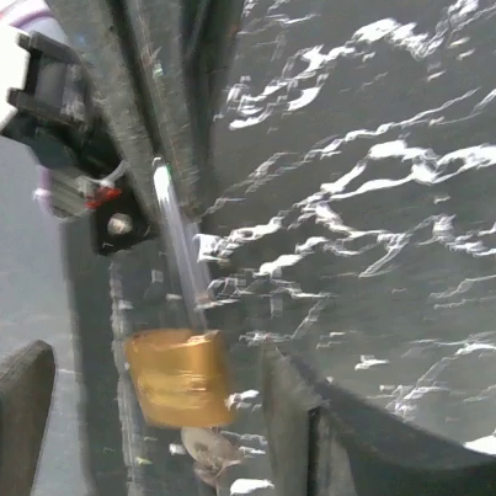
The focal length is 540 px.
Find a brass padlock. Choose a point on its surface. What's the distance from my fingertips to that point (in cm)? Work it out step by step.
Where the fingertips would meet: pixel (154, 351), depth ≈ 14.9 cm
Brass padlock: pixel (176, 356), depth ≈ 14.5 cm
Ahead = object depth − fingertip depth = 14.5 − 14.9 = -0.4 cm
Right of the fingertips ≈ 0.6 cm
Down from the fingertips ≈ 0.1 cm
Straight-line distance = √(ahead² + right² + down²) = √((-0.4)² + 0.6² + 0.1²) = 0.7 cm
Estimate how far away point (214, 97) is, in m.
0.131
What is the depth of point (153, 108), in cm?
12.6
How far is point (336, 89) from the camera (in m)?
0.428
